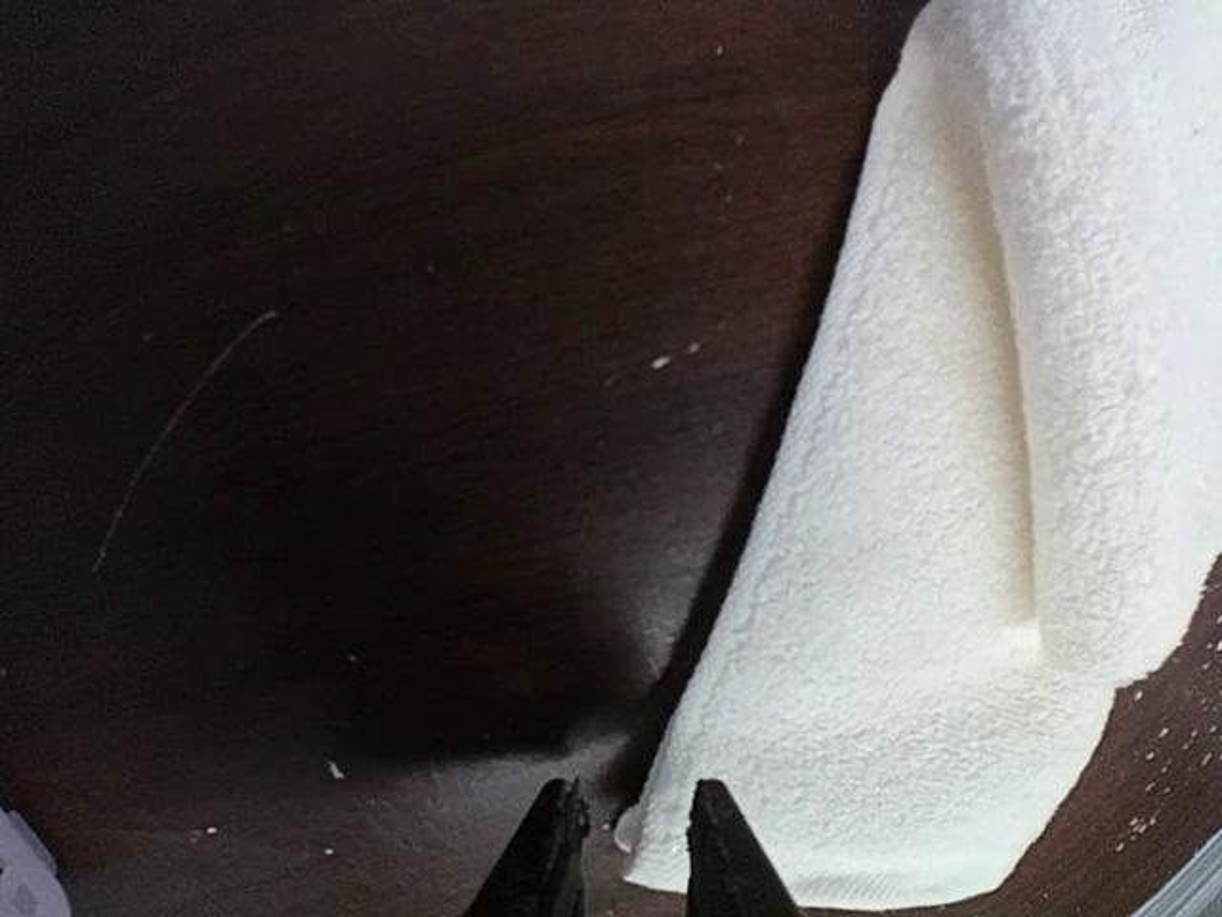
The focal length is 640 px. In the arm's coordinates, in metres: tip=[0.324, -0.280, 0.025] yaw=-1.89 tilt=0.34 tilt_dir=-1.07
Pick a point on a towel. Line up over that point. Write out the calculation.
Towel: pixel (986, 539)
Spot straight below the gripper: (612, 755)
Offset right in the picture ≈ 0.071 m
Offset up in the picture ≈ 0.037 m
Picture right, in the arm's axes = (cos(yaw), sin(yaw)) = (cos(-1.89), sin(-1.89)) = (-0.314, -0.949)
Picture up, in the arm's axes = (-sin(yaw), cos(yaw)) = (0.949, -0.314)
Move = offset right × picture right + offset up × picture up = 0.071 × (-0.314, -0.949) + 0.037 × (0.949, -0.314) = (0.013, -0.079) m
Goal = tip + move = (0.324, -0.280) + (0.013, -0.079) = (0.337, -0.359) m
Distance to move = √(0.013² + (-0.079)²) = 0.080 m
Lined up to begin with (within 0.02 m)? 0.080 ≥ 0.02, so no
